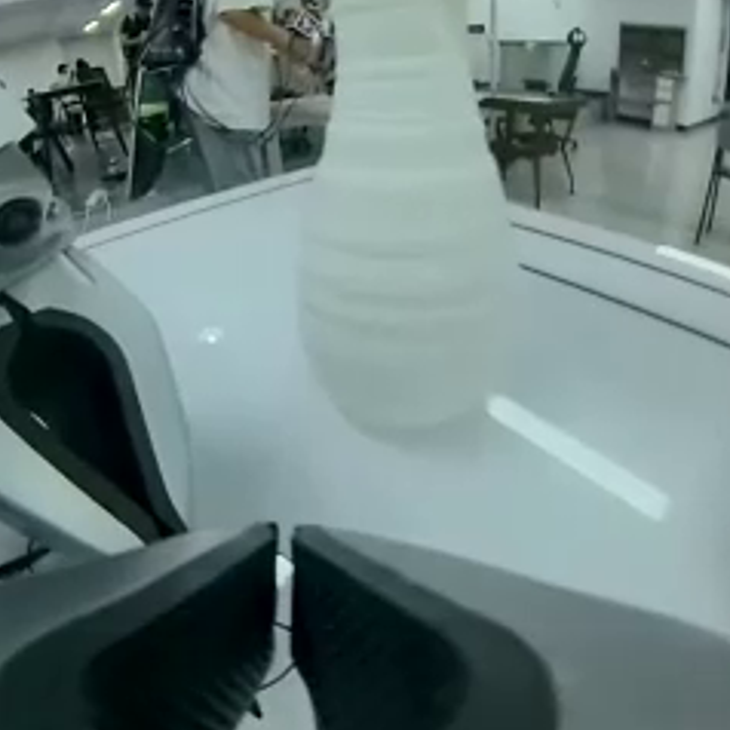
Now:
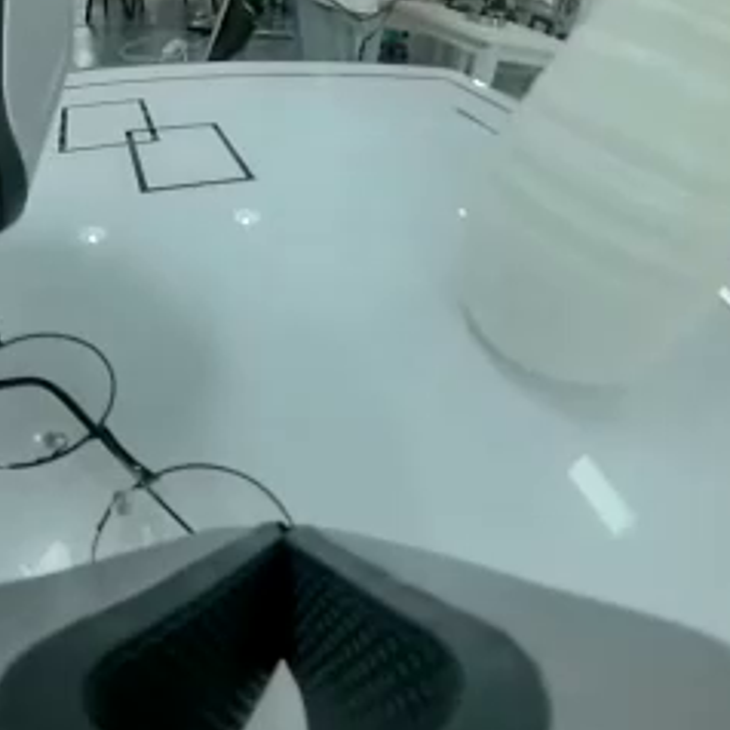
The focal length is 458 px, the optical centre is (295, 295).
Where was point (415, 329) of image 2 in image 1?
[296, 420]
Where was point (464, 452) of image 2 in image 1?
[341, 509]
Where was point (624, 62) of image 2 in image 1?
[353, 186]
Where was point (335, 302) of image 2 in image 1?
[229, 416]
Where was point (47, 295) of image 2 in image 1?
hidden
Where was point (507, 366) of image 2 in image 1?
[376, 428]
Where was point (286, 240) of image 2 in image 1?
[187, 375]
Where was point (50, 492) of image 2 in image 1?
hidden
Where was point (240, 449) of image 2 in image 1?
hidden
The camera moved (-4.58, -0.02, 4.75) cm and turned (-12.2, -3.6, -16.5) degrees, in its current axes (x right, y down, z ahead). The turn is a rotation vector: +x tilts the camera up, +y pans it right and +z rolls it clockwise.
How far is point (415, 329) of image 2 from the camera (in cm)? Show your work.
Match in image 1: (296, 420)
Lens distortion: small
With the camera's turn undone = (296, 420) rotated by (12.2, 3.6, 16.5) degrees = (303, 320)
Shift in x = 303 - 415 = -112 px
Pixels from centre = 303 - 295 = 8 px
Depth = (focal length * move right - pixels from centre * move ahead) / shift = (458 * (-4.58) - 8 * 4.75) / (-112) = (-2097.64 - 38) / (-112) = -2135.64 / (-112) = 19.1 cm
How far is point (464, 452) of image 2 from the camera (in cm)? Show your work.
Match in image 1: (341, 509)
Lens distortion: too large to triangulate
Estimated depth ≈ 14.3 cm
